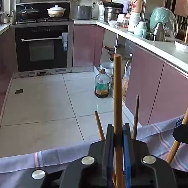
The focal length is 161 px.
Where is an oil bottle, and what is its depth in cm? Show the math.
Pixel: (102, 86)
Edge pixels: (101, 97), (104, 68)
Size in the image = √((104 - 101)² + (97 - 68)²) = 29 px
Real size ≈ 35.9 cm
Depth = focal length · real size / size in the image = 161 · 35.9 / 29 = 199.3 cm
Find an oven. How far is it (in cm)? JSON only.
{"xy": [44, 49], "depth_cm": 208.9}
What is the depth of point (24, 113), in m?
1.478
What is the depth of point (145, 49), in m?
1.215
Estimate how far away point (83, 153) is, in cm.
36.6
